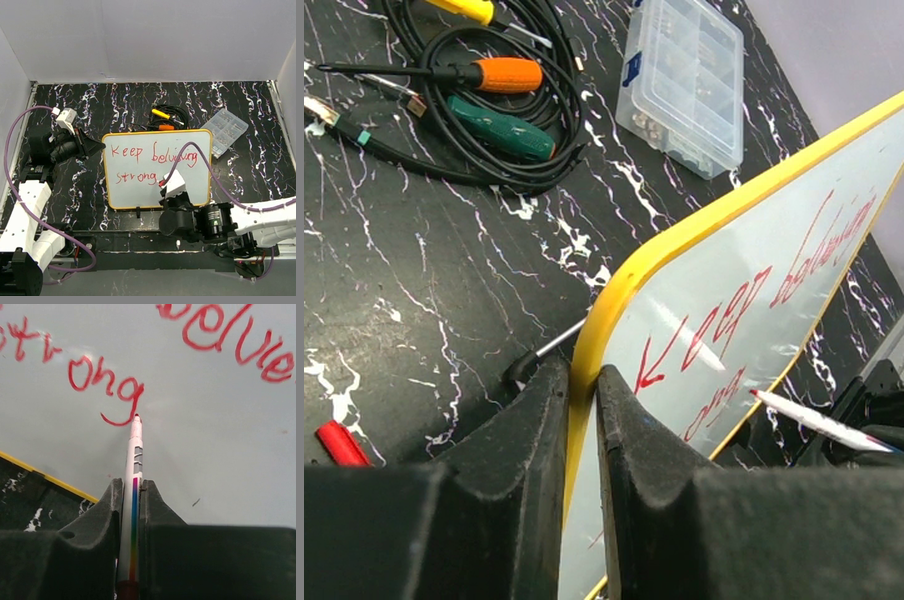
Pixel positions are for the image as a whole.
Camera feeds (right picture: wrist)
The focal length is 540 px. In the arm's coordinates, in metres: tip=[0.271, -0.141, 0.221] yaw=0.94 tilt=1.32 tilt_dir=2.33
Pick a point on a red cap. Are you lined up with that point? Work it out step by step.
Red cap: at (342, 443)
Spot straight below the gripper: (580, 368)
Offset right in the picture ~ -0.018 m
Offset up in the picture ~ 0.001 m
Picture right, in the arm's axes = (cos(yaw), sin(yaw)) = (cos(0.94), sin(0.94)) = (0.590, 0.808)
Picture up, in the arm's axes = (-sin(yaw), cos(yaw)) = (-0.808, 0.590)
Move = offset right * picture right + offset up * picture up = -0.018 * (0.590, 0.808) + 0.001 * (-0.808, 0.590) = (-0.011, -0.014) m
Target = tip + move = (0.271, -0.141) + (-0.011, -0.014) = (0.260, -0.155) m
Length of the move = sqrt((-0.011)**2 + (-0.014)**2) = 0.018 m
Lined up (within 0.02 m)? 0.018 < 0.02, so yes
